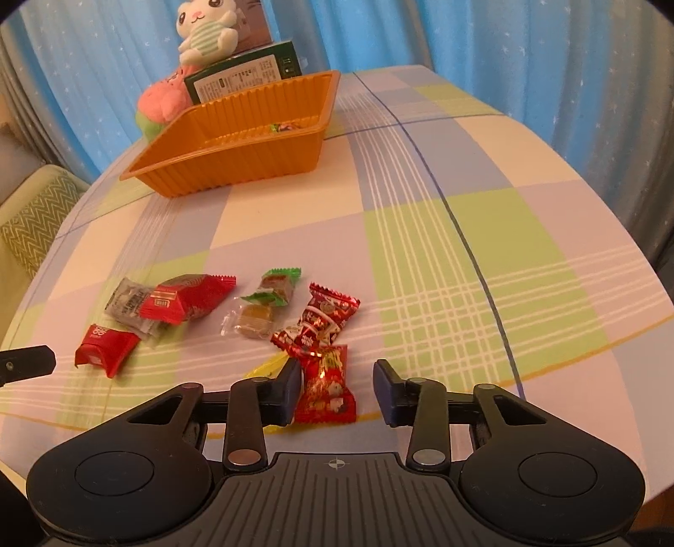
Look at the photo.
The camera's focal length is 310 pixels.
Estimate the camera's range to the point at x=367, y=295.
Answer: 21.1 cm
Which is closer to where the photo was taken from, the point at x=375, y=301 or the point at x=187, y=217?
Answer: the point at x=375, y=301
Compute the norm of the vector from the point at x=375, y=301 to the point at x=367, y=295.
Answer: 0.8 cm
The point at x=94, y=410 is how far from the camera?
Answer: 18.8 cm
